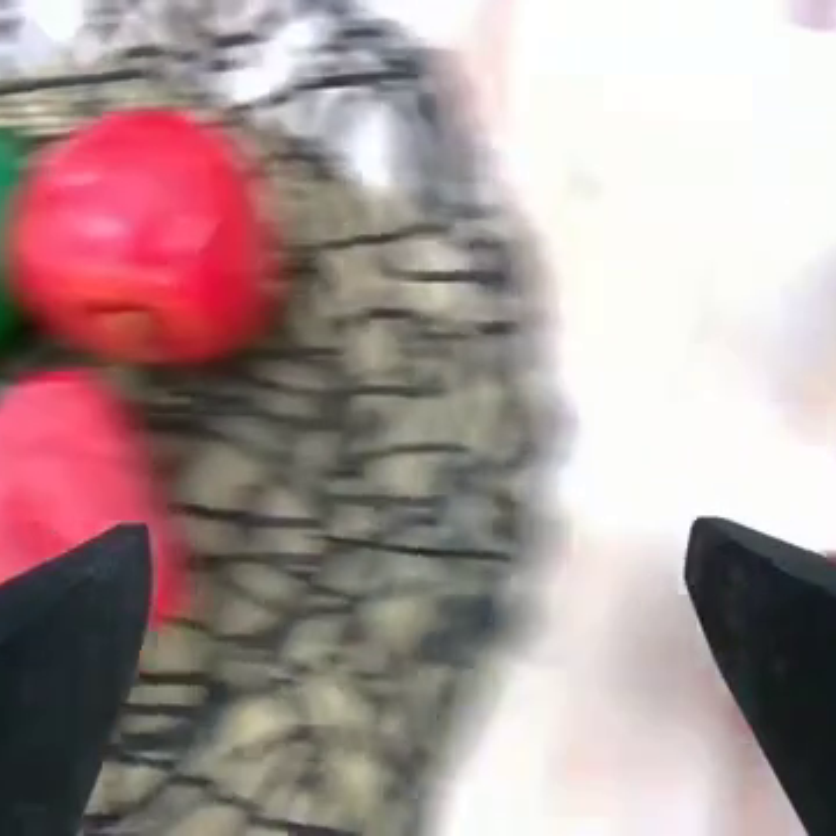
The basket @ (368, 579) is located 0.158 m from the end effector's fingertips.
